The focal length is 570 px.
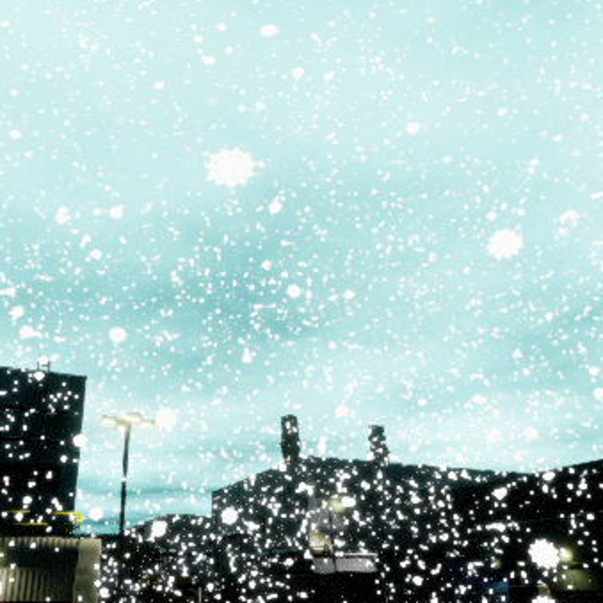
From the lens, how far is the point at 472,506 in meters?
52.7

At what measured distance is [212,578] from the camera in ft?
236

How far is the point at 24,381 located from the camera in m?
31.9

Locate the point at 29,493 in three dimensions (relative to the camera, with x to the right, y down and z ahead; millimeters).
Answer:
(-15319, 10795, 29583)

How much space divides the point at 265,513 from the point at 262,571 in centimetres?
613

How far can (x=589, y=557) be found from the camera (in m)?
34.5

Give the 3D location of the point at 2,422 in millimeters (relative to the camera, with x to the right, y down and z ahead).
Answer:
(-17362, 7040, 30440)

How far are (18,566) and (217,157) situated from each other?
25.6 metres

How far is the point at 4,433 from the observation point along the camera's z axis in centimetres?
3030

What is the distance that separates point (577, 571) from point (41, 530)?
30508 millimetres

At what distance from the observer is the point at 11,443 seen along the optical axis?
3014 centimetres

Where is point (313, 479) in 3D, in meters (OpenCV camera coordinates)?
(0.75, 18.06, 57.69)

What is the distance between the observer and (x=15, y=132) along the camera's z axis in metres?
4.91

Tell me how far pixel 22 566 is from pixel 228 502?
52777mm

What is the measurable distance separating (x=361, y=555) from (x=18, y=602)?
131 ft

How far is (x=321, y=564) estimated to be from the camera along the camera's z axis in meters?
54.1

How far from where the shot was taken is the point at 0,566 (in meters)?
21.1
